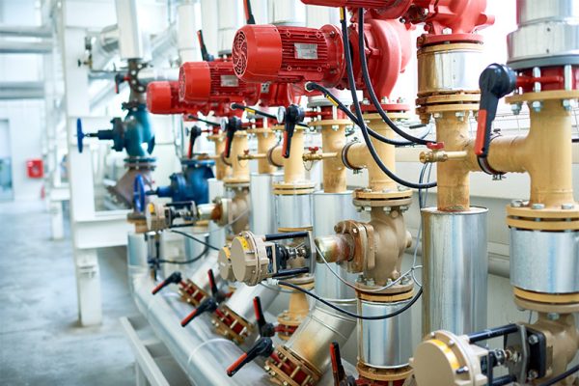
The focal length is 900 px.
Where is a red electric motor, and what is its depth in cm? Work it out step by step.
Location: (321, 55)
Endpoints: (233, 55), (410, 53)
Span in the image = √((410 − 233)² + (55 − 53)²) = 177 px
True span ≈ 51.9 cm
Distance from the camera = focal length × true span ÷ span in the image = 900 × 51.9 ÷ 177 = 263.9 cm
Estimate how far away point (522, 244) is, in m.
2.15
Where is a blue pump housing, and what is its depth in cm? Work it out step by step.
Location: (189, 182)
Endpoints: (158, 196), (214, 162)
Span in the image = √((214 − 158)² + (196 − 162)²) = 66 px
True span ≈ 35.9 cm
Distance from the camera = focal length × true span ÷ span in the image = 900 × 35.9 ÷ 66 = 489.5 cm
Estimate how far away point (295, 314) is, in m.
3.50
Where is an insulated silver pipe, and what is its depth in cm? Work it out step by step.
Location: (454, 270)
Endpoints: (454, 333), (455, 212)
Span in the image = √((455 − 454)² + (333 − 212)²) = 121 px
True span ≈ 31.6 cm
Distance from the camera = focal length × true span ÷ span in the image = 900 × 31.6 ÷ 121 = 235.0 cm
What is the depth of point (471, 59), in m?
2.38
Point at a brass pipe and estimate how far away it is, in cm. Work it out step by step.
Location: (540, 155)
Endpoints: (543, 102), (545, 206)
Span in the image = √((545 − 543)² + (206 − 102)²) = 104 px
True span ≈ 25.0 cm
Distance from the camera = focal length × true span ÷ span in the image = 900 × 25.0 ÷ 104 = 216.3 cm
